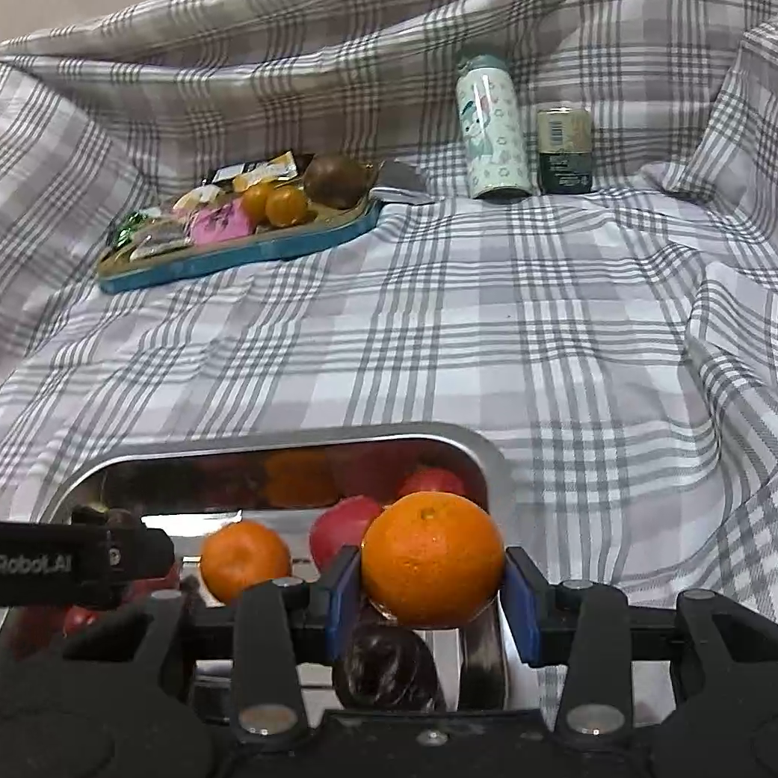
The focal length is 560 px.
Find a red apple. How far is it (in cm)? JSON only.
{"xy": [344, 525], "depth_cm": 23.1}
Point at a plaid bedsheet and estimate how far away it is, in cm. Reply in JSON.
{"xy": [742, 373], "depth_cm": 22.1}
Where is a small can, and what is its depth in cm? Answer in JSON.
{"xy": [563, 130], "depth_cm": 49.7}
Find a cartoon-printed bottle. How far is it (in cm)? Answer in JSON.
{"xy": [489, 113], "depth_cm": 50.5}
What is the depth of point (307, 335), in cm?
37.6
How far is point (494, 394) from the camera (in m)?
0.304
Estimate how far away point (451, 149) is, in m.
0.597
